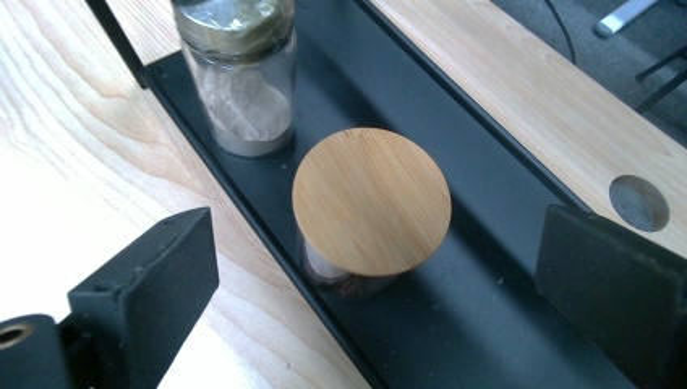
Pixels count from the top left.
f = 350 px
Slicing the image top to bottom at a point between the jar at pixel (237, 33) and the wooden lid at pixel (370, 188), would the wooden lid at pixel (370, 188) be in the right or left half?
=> right
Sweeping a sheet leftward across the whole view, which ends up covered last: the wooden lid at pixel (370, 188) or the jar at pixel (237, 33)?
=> the jar
